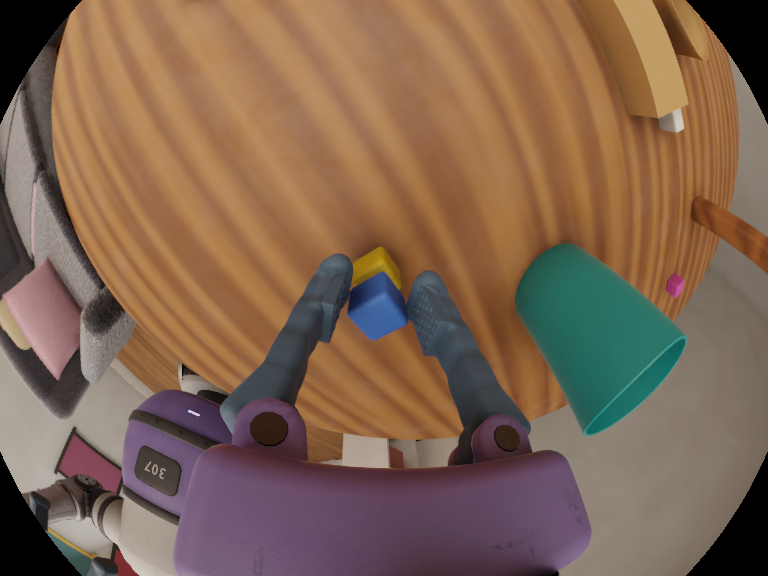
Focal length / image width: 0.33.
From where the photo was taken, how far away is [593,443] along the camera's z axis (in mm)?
1075

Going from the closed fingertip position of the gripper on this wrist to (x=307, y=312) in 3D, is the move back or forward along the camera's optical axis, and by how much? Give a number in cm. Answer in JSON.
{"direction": "back", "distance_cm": 4.6}

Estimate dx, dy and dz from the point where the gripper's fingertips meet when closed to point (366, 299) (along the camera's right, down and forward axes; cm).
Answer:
(-0.6, 0.6, -1.6)

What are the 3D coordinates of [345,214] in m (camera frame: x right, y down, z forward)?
(-0.024, -0.045, 0.150)

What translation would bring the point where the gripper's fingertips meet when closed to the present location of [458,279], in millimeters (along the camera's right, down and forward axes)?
(56, -5, 43)

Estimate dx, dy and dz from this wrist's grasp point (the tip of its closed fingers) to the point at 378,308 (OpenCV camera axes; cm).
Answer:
(-0.1, 1.0, -1.7)

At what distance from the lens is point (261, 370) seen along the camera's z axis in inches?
2.50

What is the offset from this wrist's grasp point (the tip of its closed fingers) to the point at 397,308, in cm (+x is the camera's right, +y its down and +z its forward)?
(0.8, 1.1, -1.5)

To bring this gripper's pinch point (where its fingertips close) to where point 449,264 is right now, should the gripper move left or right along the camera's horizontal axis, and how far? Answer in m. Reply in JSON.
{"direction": "right", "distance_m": 0.048}

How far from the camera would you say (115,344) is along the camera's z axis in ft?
2.266

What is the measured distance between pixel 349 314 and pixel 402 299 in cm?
3.1

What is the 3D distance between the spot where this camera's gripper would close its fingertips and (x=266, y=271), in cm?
9.0

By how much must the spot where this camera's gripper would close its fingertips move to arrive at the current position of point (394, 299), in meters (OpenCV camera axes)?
(0.007, 0.006, -0.015)

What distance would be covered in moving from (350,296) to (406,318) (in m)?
0.032

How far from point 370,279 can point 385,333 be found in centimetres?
2.9

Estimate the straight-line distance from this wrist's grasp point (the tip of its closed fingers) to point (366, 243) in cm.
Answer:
3.9

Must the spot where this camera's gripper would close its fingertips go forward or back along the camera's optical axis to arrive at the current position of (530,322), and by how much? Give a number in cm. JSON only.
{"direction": "forward", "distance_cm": 2.9}

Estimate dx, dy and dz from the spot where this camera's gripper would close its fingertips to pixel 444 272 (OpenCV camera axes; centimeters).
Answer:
(4.5, -1.0, 3.9)

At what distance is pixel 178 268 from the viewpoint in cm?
16.1

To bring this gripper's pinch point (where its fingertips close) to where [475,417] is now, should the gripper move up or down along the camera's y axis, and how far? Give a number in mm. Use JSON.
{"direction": "down", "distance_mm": 44}
